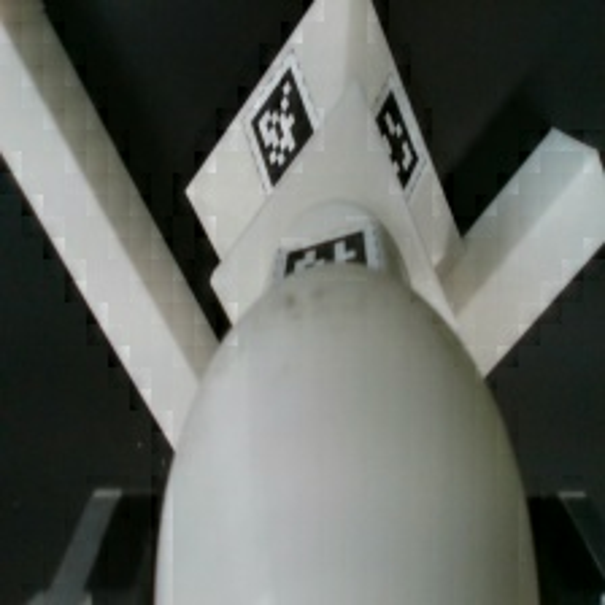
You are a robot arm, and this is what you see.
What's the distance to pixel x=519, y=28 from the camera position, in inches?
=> 7
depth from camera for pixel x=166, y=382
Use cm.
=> 17
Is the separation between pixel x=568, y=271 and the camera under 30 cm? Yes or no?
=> yes
